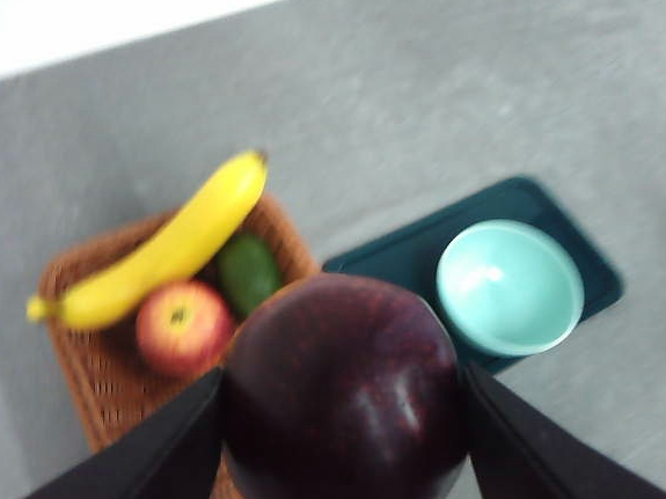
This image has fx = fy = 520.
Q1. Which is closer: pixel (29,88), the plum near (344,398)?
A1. Of pixel (29,88) and the plum near (344,398), nearest the camera position is the plum near (344,398).

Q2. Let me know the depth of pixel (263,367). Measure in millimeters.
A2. Pixel (263,367) appears at a camera distance of 108 mm.

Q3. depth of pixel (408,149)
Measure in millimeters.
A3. From where the picture was taken, pixel (408,149) is about 572 mm away.

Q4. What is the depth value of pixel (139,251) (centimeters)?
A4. Measured from the camera, pixel (139,251) is 41.1 cm away.

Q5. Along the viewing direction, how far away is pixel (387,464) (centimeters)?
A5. The distance from the camera to pixel (387,464) is 9.8 cm.

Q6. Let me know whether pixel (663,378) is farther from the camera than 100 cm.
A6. Nope

